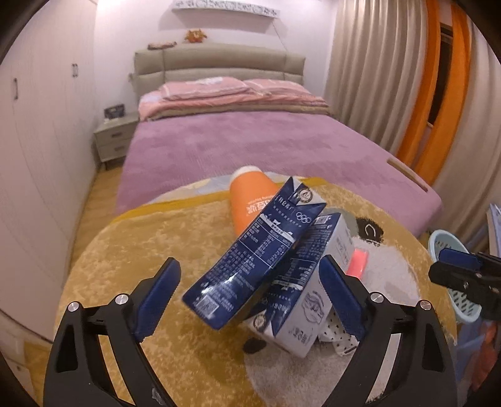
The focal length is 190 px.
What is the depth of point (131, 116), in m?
1.523
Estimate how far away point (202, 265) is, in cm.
20.3
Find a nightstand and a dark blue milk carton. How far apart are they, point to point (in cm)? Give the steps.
Nightstand: pixel (113, 135), depth ~ 139.1 cm
Dark blue milk carton: pixel (216, 297), depth ~ 12.5 cm
Gap in the image plane ~ 146.7 cm
Depth gap = 139.1 - 12.5 = 126.6 cm
Distance = sqrt(gap in the image plane**2 + depth gap**2) = sqrt(146.7**2 + 126.6**2) = 193.8 cm
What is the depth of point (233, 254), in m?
0.137
